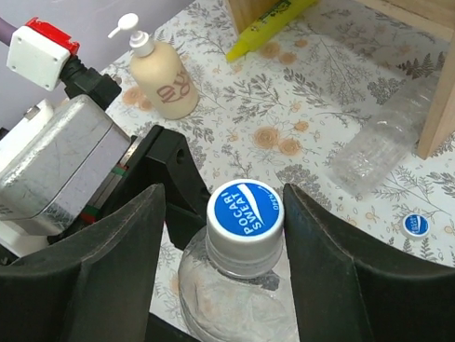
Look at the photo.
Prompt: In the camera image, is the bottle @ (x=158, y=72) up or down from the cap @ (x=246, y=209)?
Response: up

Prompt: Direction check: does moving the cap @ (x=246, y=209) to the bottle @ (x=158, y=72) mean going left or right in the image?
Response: left

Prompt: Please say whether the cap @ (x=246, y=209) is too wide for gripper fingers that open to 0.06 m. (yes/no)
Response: no

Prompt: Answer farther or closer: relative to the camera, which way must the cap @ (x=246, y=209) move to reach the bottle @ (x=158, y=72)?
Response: farther

